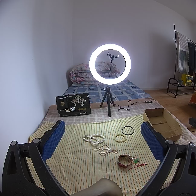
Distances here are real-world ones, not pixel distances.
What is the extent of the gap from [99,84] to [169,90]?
173.9 centimetres

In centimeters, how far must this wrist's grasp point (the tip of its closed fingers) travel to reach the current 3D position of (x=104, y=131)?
38.7

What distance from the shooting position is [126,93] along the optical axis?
1022 millimetres

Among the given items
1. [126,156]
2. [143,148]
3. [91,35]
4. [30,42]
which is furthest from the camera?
[91,35]

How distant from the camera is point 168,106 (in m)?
1.234

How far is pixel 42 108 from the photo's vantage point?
0.607 m

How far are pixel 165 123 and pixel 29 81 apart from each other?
0.898m

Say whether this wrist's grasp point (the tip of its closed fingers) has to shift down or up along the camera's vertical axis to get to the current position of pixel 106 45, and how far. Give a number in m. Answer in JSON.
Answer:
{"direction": "up", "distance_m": 0.331}

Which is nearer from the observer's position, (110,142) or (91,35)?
(110,142)

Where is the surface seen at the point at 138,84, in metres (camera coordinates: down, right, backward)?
(-0.306, 0.913, -1.921)

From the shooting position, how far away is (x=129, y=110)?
0.663m

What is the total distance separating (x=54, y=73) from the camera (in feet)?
2.858

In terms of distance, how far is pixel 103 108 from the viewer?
72.4 cm

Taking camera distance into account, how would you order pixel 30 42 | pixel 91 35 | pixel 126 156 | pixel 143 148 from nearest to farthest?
pixel 126 156
pixel 143 148
pixel 30 42
pixel 91 35

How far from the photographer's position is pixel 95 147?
0.390m

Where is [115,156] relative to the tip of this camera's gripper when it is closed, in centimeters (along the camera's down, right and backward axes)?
(22.0, 6.6, -20.7)

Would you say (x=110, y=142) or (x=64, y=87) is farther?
(x=64, y=87)

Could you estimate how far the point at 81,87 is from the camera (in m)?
1.289

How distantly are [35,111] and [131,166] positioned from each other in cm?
61.9

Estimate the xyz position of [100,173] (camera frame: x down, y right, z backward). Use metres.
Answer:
(0.288, 0.006, -0.267)

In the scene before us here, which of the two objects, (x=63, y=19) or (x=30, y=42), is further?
(x=63, y=19)

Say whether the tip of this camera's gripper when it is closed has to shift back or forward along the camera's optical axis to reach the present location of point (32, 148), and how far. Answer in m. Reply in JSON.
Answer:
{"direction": "back", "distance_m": 0.077}

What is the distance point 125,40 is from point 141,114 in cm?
157.9

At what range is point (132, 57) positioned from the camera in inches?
65.89

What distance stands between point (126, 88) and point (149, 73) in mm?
1096

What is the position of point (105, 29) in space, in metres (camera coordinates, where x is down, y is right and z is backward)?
(-1.319, 0.141, -1.434)

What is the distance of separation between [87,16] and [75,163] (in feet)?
6.952
